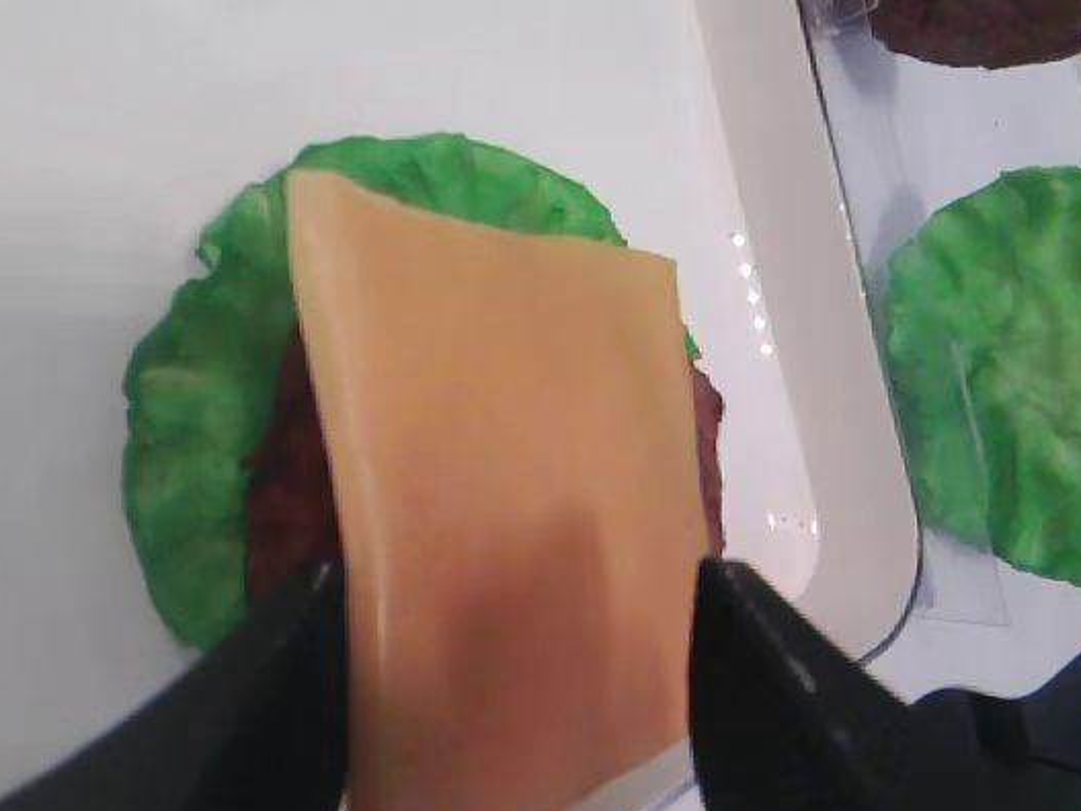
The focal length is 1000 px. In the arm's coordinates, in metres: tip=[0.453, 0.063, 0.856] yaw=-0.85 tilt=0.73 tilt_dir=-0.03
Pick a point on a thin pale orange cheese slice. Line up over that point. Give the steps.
Thin pale orange cheese slice: pixel (501, 374)
Spot straight below the gripper: (298, 567)
Gap right in the picture ~ 0.002 m
Gap up in the picture ~ 0.028 m
Picture right, in the arm's axes = (cos(yaw), sin(yaw)) = (cos(-0.85), sin(-0.85)) = (0.660, -0.751)
Picture up, in the arm's axes = (-sin(yaw), cos(yaw)) = (0.751, 0.660)
Move = gap right * picture right + gap up * picture up = 0.002 * (0.660, -0.751) + 0.028 * (0.751, 0.660) = (0.022, 0.017) m
Goal = tip + move = (0.453, 0.063) + (0.022, 0.017) = (0.475, 0.080) m
Length of the move = sqrt(0.022**2 + 0.017**2) = 0.028 m
Lined up already (within 0.02 m)? 0.028 >= 0.02, so no
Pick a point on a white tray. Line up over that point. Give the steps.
White tray: pixel (76, 83)
Spot straight below the gripper: (298, 567)
Gap right in the picture ~ -0.043 m
Gap up in the picture ~ 0.082 m
Picture right, in the arm's axes = (cos(yaw), sin(yaw)) = (cos(-0.85), sin(-0.85)) = (0.660, -0.751)
Picture up, in the arm's axes = (-sin(yaw), cos(yaw)) = (0.751, 0.660)
Move = gap right * picture right + gap up * picture up = -0.043 * (0.660, -0.751) + 0.082 * (0.751, 0.660) = (0.033, 0.086) m
Goal = tip + move = (0.453, 0.063) + (0.033, 0.086) = (0.486, 0.149) m
Length of the move = sqrt(0.033**2 + 0.086**2) = 0.092 m
Lined up already (within 0.02 m)? 0.092 >= 0.02, so no
